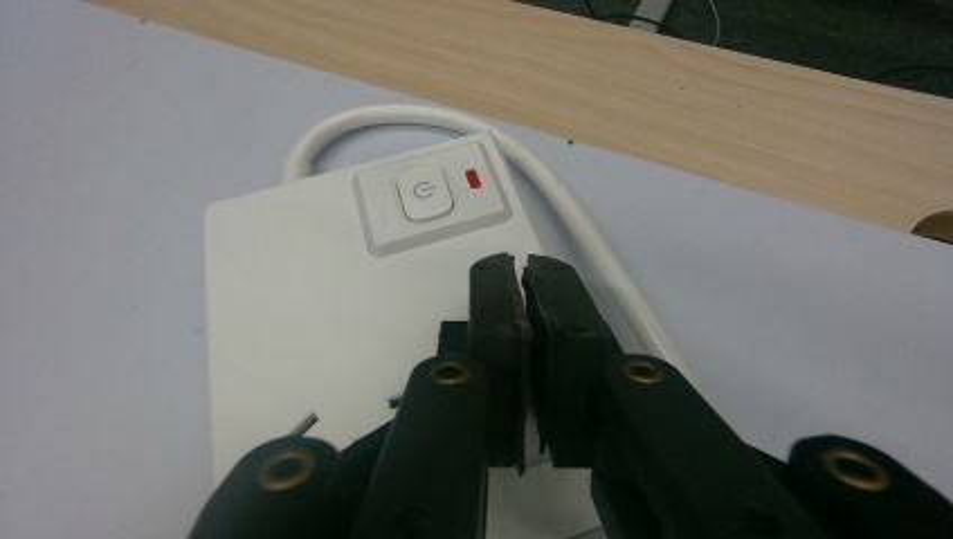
Checking: how far is the power button from my camera right now? Answer in cm. Leave out the unit. Answer: 13.0
How wide is the power button, for grasping purposes? Answer in cm. Leave out the unit. Answer: 1.2
